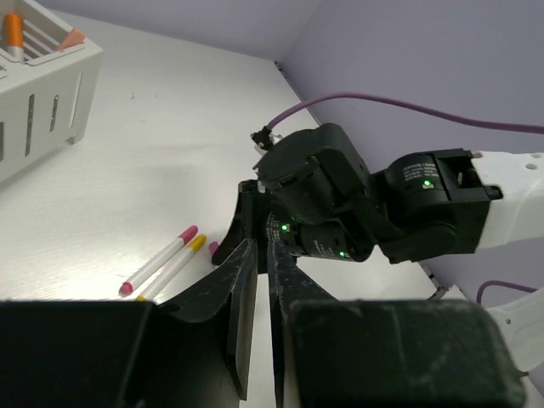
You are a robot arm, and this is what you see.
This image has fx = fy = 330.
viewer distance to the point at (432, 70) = 68.5 cm
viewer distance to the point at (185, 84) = 61.8 cm
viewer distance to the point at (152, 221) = 40.9 cm
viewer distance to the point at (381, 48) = 74.6 cm
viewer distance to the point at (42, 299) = 30.0 cm
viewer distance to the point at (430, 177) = 25.3 cm
